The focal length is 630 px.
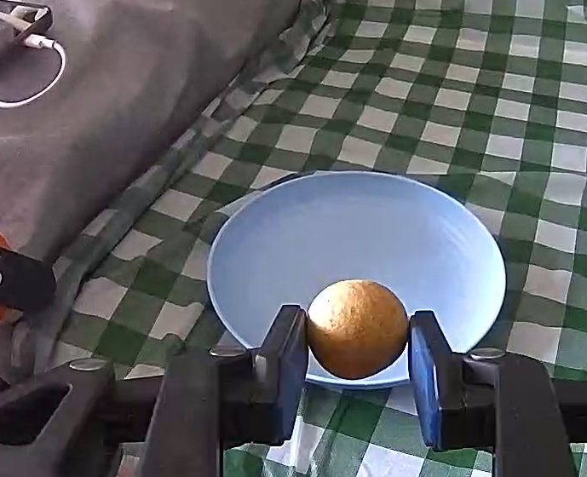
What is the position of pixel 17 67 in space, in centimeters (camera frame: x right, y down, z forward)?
(-19.1, -11.1, 39.6)

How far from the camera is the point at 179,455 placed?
7.2 cm

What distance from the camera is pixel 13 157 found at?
0.377 meters

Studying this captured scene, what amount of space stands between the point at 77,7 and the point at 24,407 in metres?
0.444

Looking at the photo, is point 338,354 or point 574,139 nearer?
point 338,354

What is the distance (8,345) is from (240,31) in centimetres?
36.6

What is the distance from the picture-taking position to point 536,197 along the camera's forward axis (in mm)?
502

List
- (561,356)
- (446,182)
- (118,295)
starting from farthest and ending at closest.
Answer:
(446,182) > (118,295) > (561,356)

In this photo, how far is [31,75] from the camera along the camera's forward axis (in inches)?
15.55

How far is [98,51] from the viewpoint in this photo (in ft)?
1.479

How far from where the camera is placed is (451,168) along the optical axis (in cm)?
54.0

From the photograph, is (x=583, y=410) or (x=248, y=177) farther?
(x=248, y=177)

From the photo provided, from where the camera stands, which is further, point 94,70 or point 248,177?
point 248,177

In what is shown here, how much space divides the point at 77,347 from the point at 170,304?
72 millimetres

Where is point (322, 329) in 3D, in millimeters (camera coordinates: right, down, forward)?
(6, 19, 134)

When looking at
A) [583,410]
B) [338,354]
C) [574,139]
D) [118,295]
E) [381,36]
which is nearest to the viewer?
[583,410]

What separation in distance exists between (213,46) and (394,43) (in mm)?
238

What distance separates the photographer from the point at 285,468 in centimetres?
34.8

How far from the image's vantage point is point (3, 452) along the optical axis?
6.9 cm

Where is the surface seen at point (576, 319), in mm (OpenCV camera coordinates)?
(191, 59, 404)

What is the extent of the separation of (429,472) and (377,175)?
0.239m

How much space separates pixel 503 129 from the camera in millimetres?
575

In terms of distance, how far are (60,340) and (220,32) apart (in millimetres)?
319
